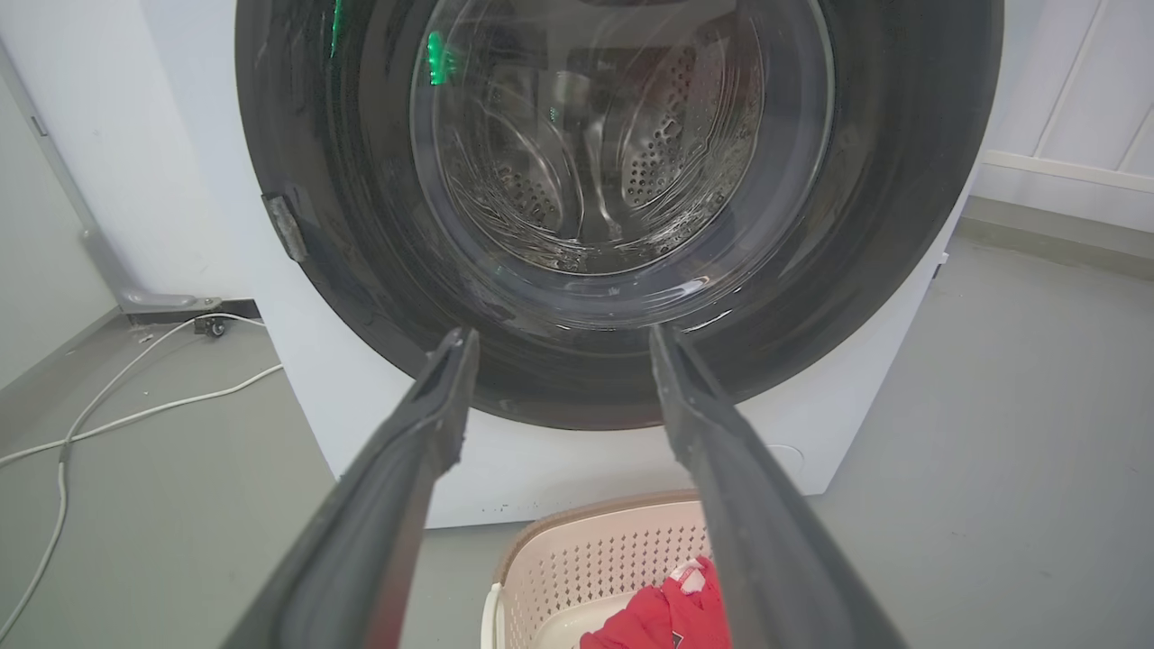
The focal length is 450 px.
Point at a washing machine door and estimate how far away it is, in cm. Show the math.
Location: (361, 225)
Opposite edges: (269, 215), (944, 215)
Size in the image = 944 − 269 = 675 px
Real size ≈ 48.8 cm
Depth = focal length × real size / size in the image = 450 × 48.8 / 675 = 32.5 cm
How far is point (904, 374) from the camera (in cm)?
84.7
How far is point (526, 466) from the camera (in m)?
0.508
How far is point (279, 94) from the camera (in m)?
0.266
